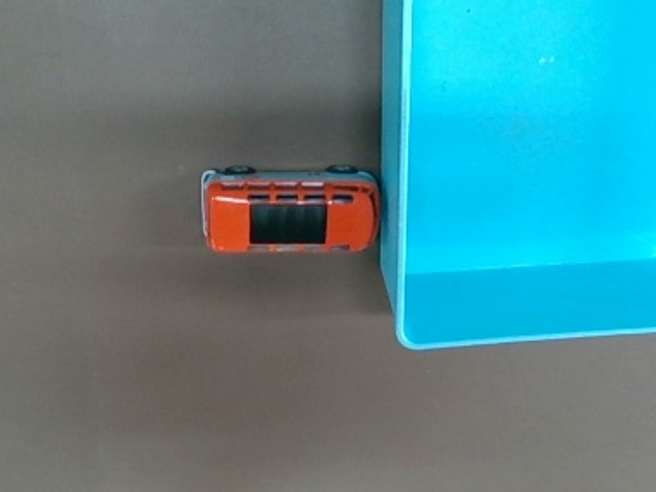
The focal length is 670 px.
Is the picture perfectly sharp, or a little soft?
A little soft.
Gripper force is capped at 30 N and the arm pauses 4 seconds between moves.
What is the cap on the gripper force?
The gripper force is capped at 30 N.
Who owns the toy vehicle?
Can't tell from the photo.
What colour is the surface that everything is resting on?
The surface is a brownish grey.
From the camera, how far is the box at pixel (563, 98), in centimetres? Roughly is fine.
It's 49 cm away.
